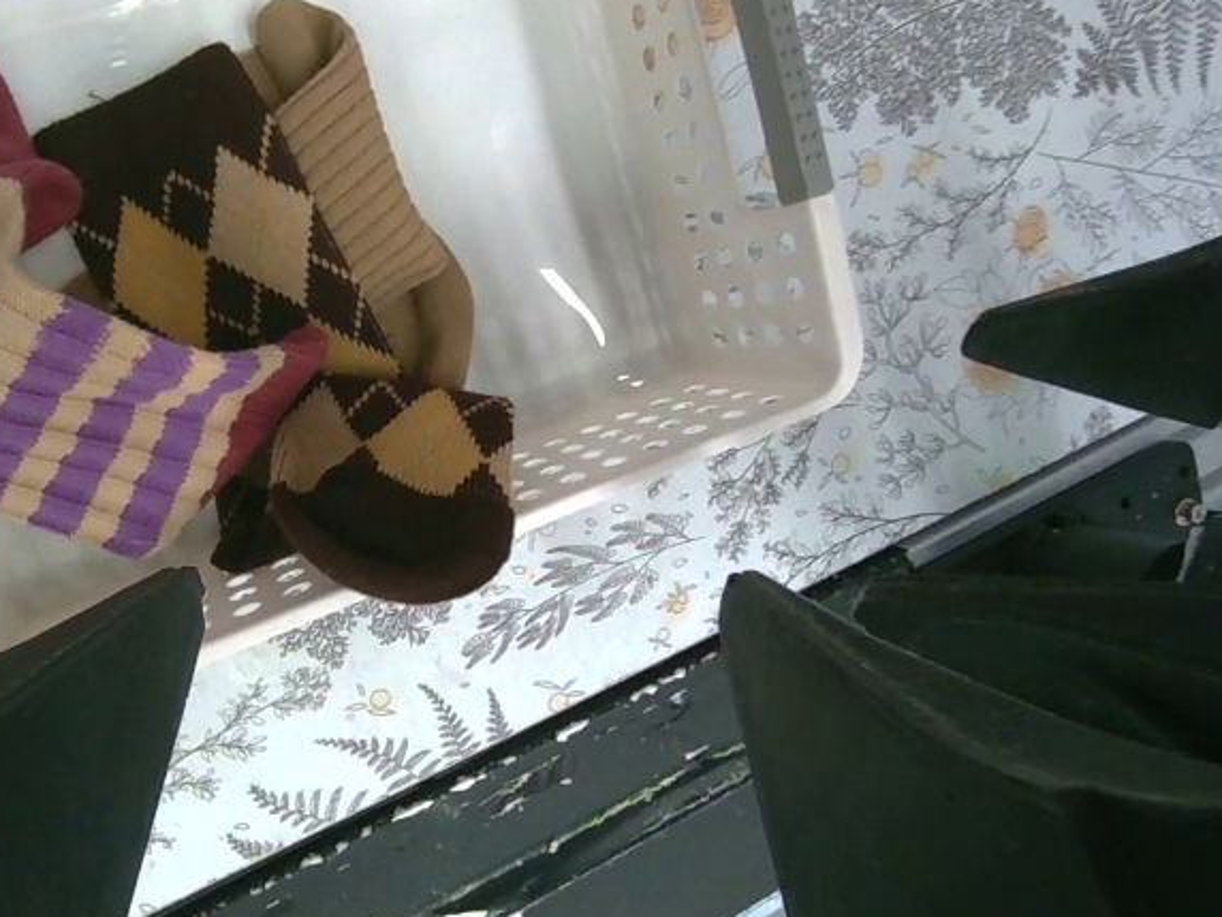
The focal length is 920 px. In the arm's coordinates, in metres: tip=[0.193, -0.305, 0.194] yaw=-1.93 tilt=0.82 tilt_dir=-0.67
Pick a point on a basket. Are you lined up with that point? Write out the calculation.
Basket: pixel (763, 315)
Spot straight below the gripper: (345, 503)
Offset right in the image ~ 0.152 m
Offset up in the image ~ 0.057 m
Image right, in the arm's axes = (cos(yaw), sin(yaw)) = (cos(-1.93), sin(-1.93)) = (-0.352, -0.936)
Image up, in the arm's axes = (-sin(yaw), cos(yaw)) = (0.936, -0.352)
Move = offset right * image right + offset up * image up = 0.152 * (-0.352, -0.936) + 0.057 * (0.936, -0.352) = (0.000, -0.162) m
Goal = tip + move = (0.193, -0.305) + (0.000, -0.162) = (0.193, -0.467) m
Length of the move = sqrt(0.000**2 + (-0.162)**2) = 0.162 m
Lined up (within 0.02 m)? 0.162 >= 0.02, so no
